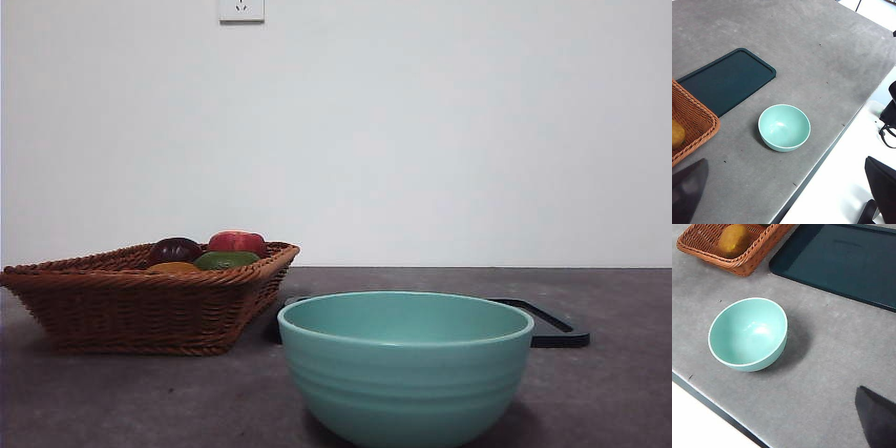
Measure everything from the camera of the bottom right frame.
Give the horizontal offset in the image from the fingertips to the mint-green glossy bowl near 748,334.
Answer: left by 0.5 centimetres
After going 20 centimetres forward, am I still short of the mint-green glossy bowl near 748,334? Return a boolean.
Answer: true
